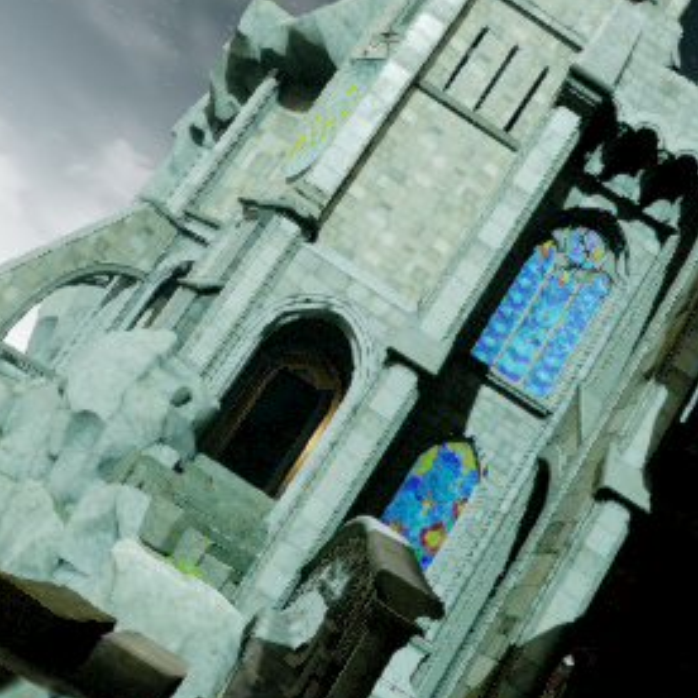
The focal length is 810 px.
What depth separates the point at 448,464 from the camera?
27.6 m

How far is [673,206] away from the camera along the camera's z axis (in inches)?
833

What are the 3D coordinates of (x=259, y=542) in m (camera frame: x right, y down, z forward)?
(-1.99, 4.34, 17.62)

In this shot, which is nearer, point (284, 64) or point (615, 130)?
point (615, 130)

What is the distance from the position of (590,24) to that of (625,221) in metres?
5.66

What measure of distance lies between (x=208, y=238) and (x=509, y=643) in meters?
17.9

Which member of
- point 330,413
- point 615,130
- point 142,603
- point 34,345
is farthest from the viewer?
point 34,345

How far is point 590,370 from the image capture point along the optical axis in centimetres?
2006

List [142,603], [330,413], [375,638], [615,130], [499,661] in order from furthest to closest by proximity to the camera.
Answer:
[330,413] → [615,130] → [499,661] → [142,603] → [375,638]

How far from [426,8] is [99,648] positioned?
21.1 metres

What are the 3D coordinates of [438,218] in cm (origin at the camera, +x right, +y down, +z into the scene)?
(229, -318, 2100)

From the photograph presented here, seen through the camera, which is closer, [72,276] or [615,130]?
[615,130]

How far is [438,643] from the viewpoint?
1776 cm

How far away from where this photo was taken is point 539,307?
2701 centimetres

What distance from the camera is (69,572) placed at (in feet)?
49.5

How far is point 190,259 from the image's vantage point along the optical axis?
26.8 metres

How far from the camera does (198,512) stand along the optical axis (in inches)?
631

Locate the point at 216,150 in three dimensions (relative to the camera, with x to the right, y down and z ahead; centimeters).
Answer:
(-438, -642, 2815)

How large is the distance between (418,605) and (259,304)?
1608 cm

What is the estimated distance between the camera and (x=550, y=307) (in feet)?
88.5

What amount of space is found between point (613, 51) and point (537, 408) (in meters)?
7.96

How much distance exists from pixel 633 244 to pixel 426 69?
23.1 ft

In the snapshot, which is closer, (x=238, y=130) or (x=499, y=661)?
(x=499, y=661)
